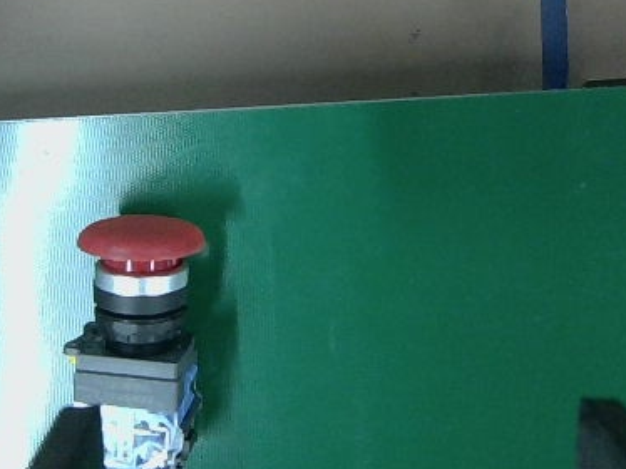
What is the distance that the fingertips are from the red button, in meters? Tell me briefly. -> Roughly 0.106m.
